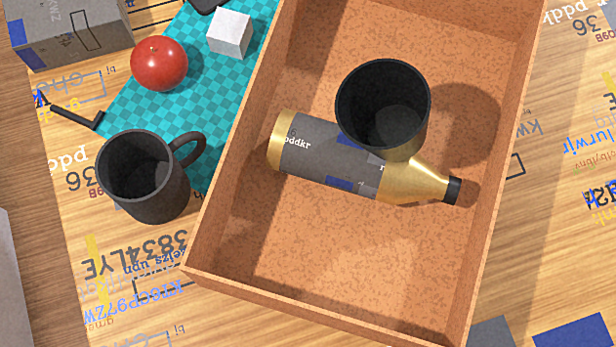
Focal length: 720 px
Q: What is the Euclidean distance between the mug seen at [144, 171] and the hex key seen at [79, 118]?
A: ~0.096 m.
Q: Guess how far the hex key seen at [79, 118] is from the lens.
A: ~0.806 m.
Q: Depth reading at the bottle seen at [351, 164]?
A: ~0.724 m.
